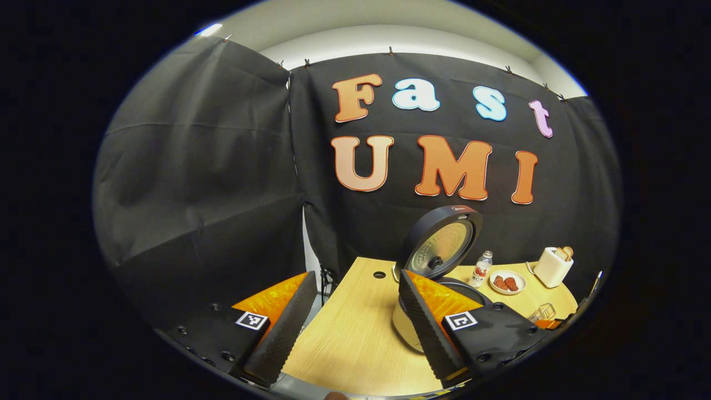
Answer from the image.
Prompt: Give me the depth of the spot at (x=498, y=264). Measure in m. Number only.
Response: 0.712

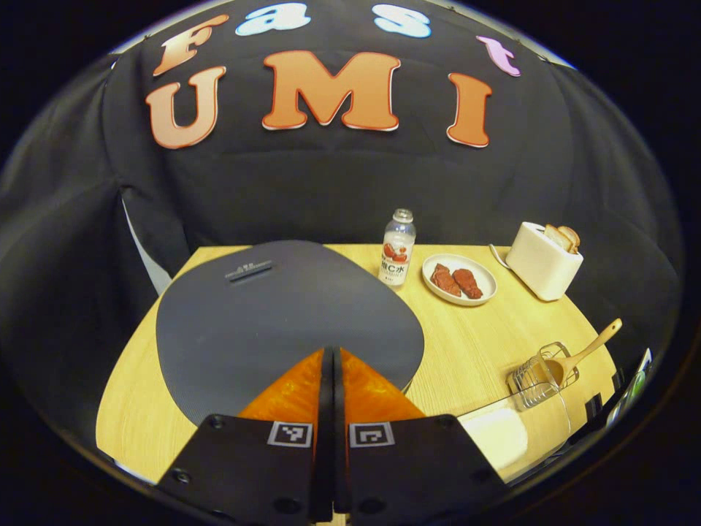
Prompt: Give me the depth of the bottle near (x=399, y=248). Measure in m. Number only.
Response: 0.456

